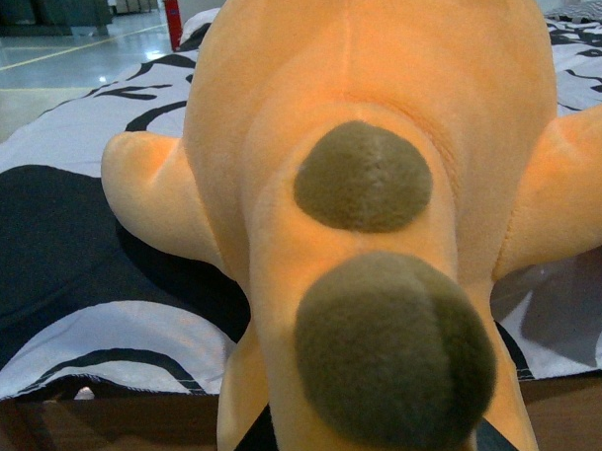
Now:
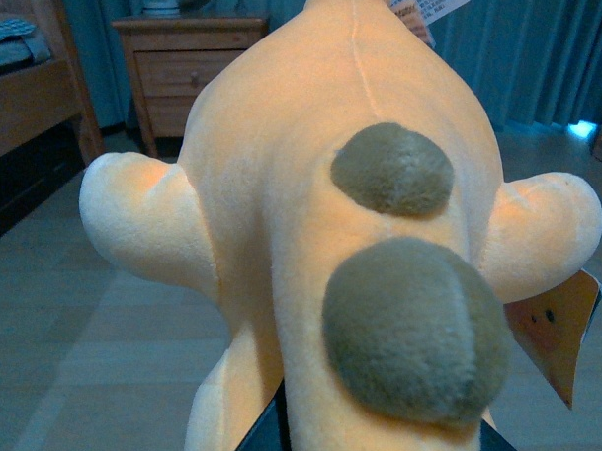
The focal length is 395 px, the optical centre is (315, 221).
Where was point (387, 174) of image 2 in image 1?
moved
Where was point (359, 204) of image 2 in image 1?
moved
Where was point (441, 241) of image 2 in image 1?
moved
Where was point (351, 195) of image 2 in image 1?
moved
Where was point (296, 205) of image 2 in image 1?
moved
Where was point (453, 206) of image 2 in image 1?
moved
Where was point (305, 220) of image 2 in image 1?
moved
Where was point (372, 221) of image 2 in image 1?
moved
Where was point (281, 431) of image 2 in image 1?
on the gripper
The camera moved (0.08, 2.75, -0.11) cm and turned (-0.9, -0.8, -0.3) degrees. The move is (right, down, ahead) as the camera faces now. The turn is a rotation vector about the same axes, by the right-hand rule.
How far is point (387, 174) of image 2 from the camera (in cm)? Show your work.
Same point in image 1: it moved, so can't triangulate
Depth by eye: about 6.0 cm
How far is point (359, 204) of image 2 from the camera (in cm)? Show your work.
Same point in image 1: it moved, so can't triangulate
Depth by eye: about 6.3 cm
